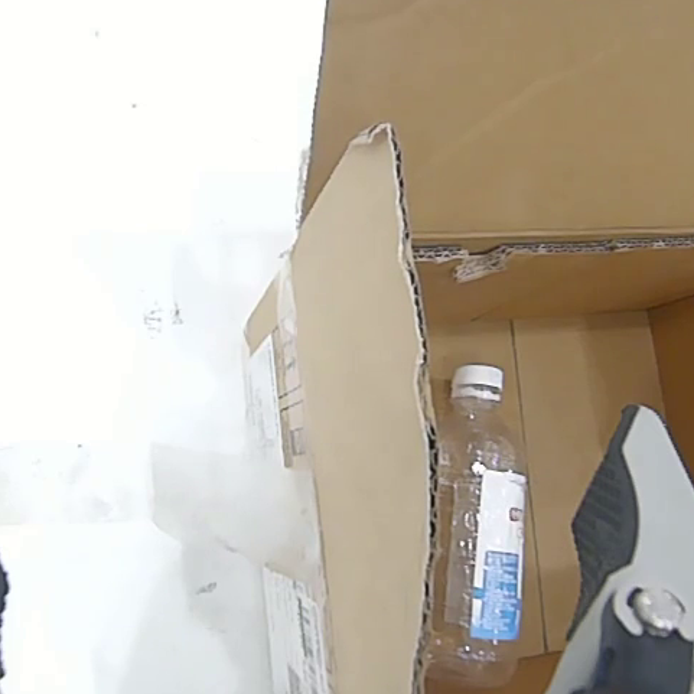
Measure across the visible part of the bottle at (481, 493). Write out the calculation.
Actual span ≈ 18.4 cm
Edge pixels: (471, 684), (489, 365)
Span in pixels = sqrt((489 - 471)^2 + (684 - 365)^2) = 320 px
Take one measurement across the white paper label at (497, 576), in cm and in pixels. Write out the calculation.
Actual span ≈ 9.3 cm
Edge pixels: (494, 641), (503, 472)
Span in pixels = sqrt((503 - 494)^2 + (641 - 472)^2) = 169 px
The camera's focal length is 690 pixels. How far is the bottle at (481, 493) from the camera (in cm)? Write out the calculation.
Distance from the camera = focal length * actual span / span in pixels = 690 * 18.4 / 320 = 39.7 cm
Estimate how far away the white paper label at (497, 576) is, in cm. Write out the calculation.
Distance from the camera = focal length * actual span / span in pixels = 690 * 9.3 / 169 = 38.0 cm
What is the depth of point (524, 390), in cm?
46.3
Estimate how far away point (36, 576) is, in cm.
39.5
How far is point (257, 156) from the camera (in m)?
0.45
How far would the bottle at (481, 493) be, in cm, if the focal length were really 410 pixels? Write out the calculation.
Distance from the camera = focal length * actual span / span in pixels = 410 * 18.4 / 320 = 23.6 cm
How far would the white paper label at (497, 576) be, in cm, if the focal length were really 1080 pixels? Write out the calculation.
Distance from the camera = focal length * actual span / span in pixels = 1080 * 9.3 / 169 = 59.4 cm
